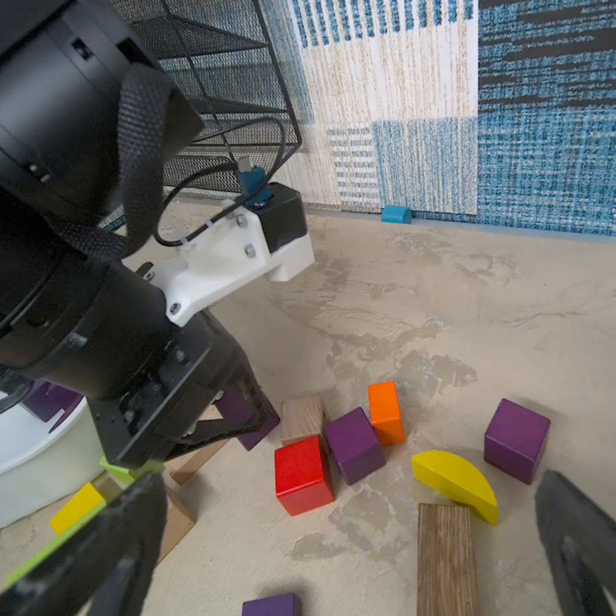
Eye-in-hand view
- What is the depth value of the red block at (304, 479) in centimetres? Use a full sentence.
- Seen from the camera, the red block at (304, 479) lies at a depth of 23.3 cm.
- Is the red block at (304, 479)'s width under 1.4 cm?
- No.
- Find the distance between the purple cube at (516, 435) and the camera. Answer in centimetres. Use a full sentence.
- Measured from the camera, the purple cube at (516, 435) is 22.3 cm away.
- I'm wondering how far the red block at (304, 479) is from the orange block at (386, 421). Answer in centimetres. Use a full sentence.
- Going straight from the orange block at (386, 421) to the red block at (304, 479) covers 6.1 cm.
